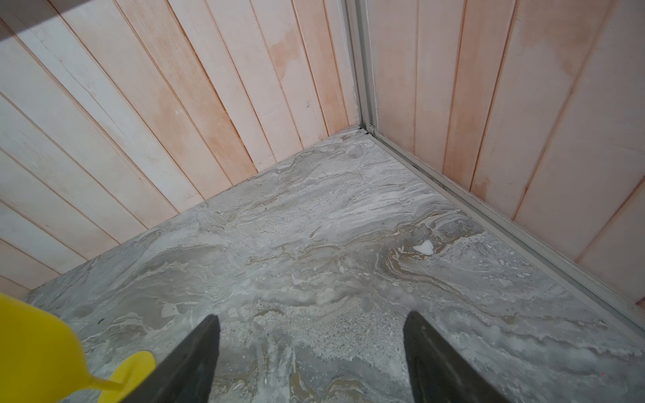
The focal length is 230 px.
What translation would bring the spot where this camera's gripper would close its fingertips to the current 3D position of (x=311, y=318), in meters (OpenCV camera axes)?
(0.002, 0.079, 0.167)

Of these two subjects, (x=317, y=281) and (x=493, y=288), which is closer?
(x=493, y=288)

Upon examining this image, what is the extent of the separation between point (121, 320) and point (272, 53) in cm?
47.9

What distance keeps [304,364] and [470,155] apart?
317 mm

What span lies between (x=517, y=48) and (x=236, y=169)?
46.8 cm

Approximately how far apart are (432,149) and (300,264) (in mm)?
275

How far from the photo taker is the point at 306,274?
0.302 meters

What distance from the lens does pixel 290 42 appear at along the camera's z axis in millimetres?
403

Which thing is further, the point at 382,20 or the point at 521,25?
the point at 382,20

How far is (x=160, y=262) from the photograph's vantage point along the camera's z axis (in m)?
0.415

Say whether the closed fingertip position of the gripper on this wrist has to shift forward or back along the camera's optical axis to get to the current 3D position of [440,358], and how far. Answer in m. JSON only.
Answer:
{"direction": "back", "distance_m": 0.025}

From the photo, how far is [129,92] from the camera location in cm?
38.5

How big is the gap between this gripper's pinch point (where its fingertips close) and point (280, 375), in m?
0.187

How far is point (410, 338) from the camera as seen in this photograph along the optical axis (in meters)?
0.090

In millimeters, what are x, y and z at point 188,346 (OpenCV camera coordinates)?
(-41, 46, 76)

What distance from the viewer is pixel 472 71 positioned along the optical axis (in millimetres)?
254

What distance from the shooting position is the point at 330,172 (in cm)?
43.0

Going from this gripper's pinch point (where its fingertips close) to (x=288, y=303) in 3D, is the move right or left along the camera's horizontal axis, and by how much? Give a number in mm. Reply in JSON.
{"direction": "left", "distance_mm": 27}

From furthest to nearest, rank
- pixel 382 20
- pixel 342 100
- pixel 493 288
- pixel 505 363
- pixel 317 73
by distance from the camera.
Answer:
pixel 342 100
pixel 317 73
pixel 382 20
pixel 493 288
pixel 505 363

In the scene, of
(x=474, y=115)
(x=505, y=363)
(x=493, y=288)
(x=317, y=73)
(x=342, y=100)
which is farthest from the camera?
(x=342, y=100)

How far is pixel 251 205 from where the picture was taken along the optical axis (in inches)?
17.37

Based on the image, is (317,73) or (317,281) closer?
(317,281)

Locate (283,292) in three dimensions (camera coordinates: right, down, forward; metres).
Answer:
(-0.035, 0.114, 0.296)

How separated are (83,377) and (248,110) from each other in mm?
411

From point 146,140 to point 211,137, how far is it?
0.118 metres

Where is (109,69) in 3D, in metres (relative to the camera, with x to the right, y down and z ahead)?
(-0.322, -0.195, 0.361)

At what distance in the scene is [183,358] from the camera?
0.231ft
